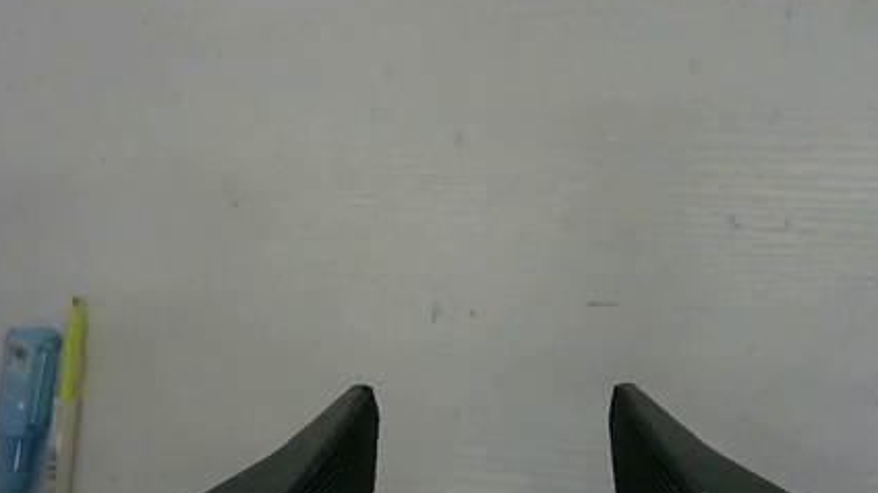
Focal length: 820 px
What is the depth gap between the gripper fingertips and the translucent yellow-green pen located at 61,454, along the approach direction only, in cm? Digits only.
8.9

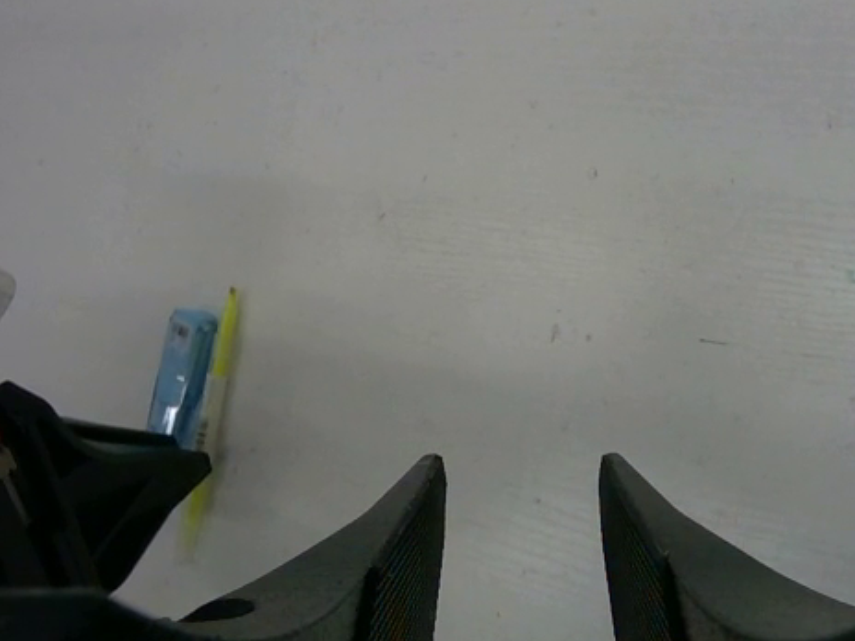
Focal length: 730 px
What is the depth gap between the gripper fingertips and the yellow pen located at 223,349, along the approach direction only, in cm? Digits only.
15.5

